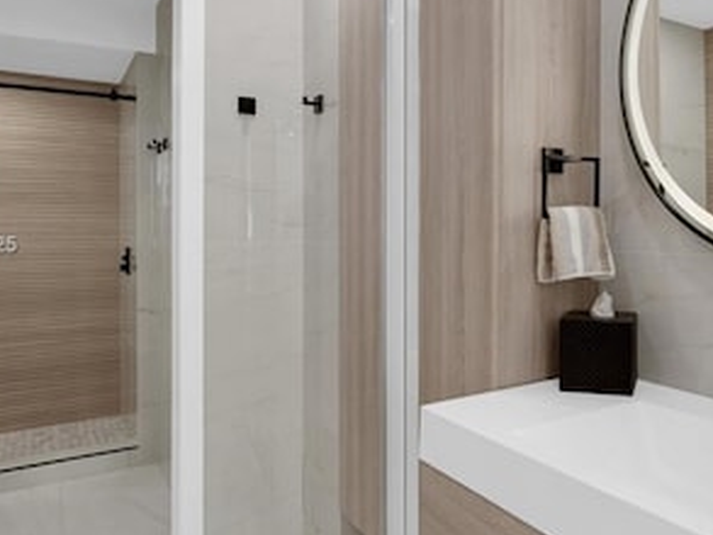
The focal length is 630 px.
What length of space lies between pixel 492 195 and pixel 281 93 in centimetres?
131

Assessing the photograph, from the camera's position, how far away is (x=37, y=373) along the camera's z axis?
320 cm

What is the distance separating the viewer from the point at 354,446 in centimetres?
206

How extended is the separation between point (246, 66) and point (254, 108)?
0.15 m

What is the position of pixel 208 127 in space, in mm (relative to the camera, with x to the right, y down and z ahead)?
(-490, -494, 2343)

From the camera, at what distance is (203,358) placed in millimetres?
2354

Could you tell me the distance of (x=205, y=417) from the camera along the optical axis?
93.3 inches

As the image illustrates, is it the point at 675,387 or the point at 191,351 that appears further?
the point at 191,351

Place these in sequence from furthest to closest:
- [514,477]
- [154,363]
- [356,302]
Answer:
[154,363], [356,302], [514,477]

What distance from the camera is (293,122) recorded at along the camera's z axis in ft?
8.05

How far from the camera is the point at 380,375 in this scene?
1.89 metres

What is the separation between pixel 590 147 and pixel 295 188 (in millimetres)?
1274

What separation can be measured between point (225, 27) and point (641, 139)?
1596 mm

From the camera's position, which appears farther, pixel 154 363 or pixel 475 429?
pixel 154 363

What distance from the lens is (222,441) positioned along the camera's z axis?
2398 mm

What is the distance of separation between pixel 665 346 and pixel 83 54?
2765mm

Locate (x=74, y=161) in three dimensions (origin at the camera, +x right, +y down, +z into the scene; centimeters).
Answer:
(-120, -48, 309)

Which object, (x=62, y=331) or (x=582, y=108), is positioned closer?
(x=582, y=108)

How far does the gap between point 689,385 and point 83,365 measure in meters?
2.80

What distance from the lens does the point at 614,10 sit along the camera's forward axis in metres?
1.42

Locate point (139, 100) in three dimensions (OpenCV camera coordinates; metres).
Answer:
(-0.90, -0.73, 2.97)

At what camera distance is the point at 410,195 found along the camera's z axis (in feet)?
5.71

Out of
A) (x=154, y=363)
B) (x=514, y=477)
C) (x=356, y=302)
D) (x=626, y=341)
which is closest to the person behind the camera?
(x=514, y=477)
